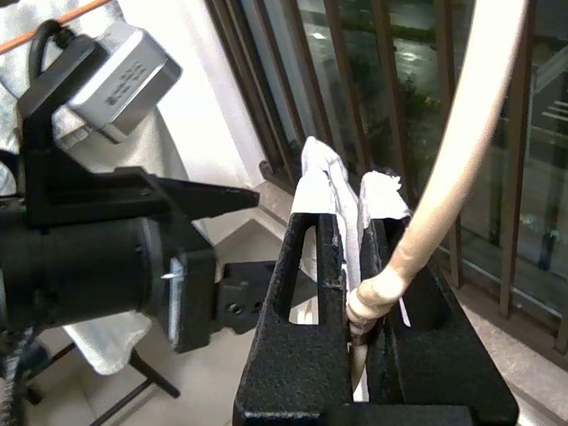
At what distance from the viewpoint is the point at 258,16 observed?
3.548 ft

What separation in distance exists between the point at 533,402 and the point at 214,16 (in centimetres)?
120.4

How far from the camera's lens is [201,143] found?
1.512 m

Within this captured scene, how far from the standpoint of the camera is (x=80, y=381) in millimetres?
1691

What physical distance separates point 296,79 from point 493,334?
2.498 feet

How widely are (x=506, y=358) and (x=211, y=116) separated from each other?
1082 mm

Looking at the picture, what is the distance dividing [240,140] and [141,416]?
95.8cm

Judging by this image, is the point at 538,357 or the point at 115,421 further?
the point at 115,421

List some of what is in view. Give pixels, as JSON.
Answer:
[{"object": "hanger", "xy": [459, 130]}]

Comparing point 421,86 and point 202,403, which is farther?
point 202,403

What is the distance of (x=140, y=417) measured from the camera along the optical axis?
1.522m

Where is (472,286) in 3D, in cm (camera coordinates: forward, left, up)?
(106.9, -45.2, -17.5)

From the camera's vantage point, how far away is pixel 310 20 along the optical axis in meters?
0.929

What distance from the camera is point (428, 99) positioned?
805 millimetres

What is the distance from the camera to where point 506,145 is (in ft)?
2.400

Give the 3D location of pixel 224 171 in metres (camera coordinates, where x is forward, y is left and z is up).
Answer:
(1.619, 0.209, 0.148)

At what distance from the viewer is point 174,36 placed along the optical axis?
129.4cm

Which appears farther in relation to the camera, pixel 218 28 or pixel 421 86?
pixel 218 28
